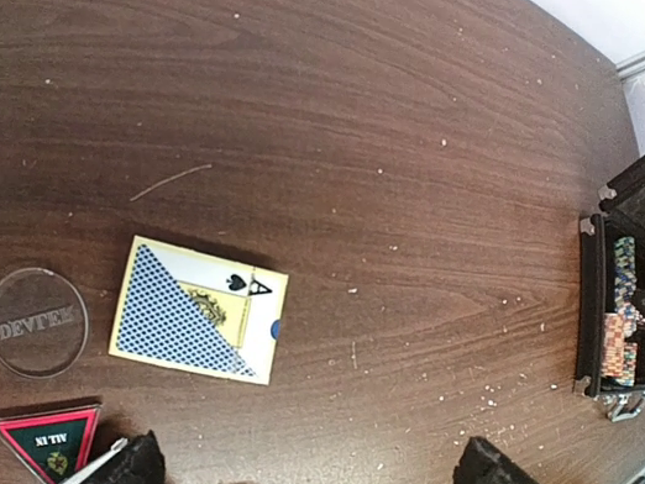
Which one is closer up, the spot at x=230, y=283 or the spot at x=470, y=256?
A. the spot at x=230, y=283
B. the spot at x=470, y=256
A. the spot at x=230, y=283
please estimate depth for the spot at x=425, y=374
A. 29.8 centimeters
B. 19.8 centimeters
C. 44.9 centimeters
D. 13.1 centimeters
A. 29.8 centimeters
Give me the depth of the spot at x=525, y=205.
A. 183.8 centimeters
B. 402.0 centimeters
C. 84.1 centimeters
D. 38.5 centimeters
D. 38.5 centimeters
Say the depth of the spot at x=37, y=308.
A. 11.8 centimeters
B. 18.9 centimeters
B. 18.9 centimeters
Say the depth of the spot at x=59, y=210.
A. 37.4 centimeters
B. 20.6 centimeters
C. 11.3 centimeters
B. 20.6 centimeters
